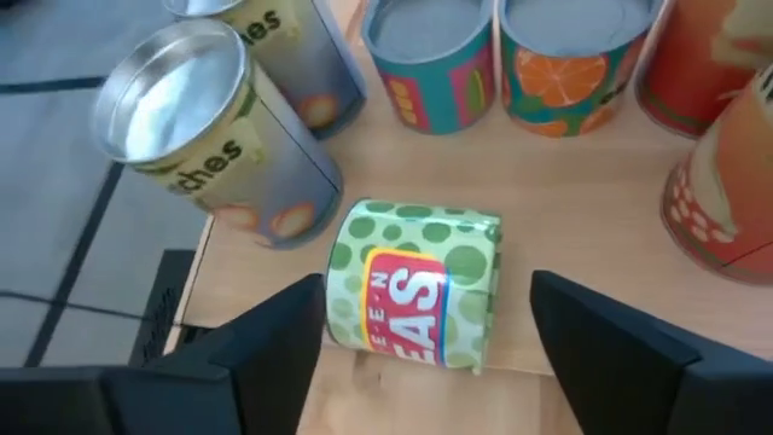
Along the horizontal axis, is the silver peach tin at <210, 133> right of the end effector? Answer yes or no. -> no
With the silver peach tin at <210, 133> as reference, answer right or left: where is the red label in the image? -> right
Measured from the silver peach tin at <210, 133>, is the red label up or down in the camera frame? -> down
